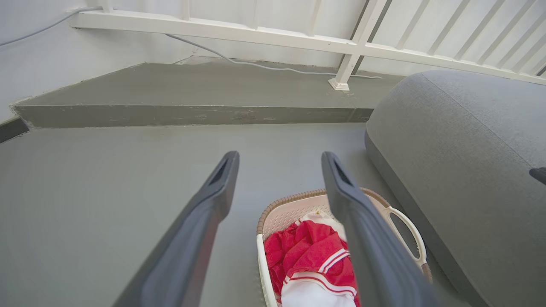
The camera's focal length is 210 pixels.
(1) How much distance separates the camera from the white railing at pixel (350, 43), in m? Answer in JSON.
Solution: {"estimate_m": 0.713}
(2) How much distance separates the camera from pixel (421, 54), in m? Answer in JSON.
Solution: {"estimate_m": 0.812}
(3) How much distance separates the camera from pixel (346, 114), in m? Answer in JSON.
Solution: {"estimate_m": 0.778}
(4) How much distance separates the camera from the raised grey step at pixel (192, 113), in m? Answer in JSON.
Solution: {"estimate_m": 0.607}
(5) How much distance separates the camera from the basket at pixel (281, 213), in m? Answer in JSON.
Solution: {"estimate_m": 0.386}
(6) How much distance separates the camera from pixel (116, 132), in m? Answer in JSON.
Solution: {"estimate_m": 0.558}
